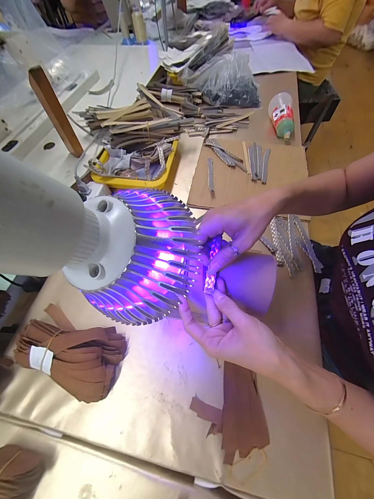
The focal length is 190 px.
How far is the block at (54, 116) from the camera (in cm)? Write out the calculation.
Edges: (31, 68), (79, 157)
True span ≈ 24.2 cm
Apparent span = √((79 - 31)² + (157 - 68)²) = 101 px
Distance = focal length · true span / apparent span = 190 · 24.2 / 101 = 45.5 cm
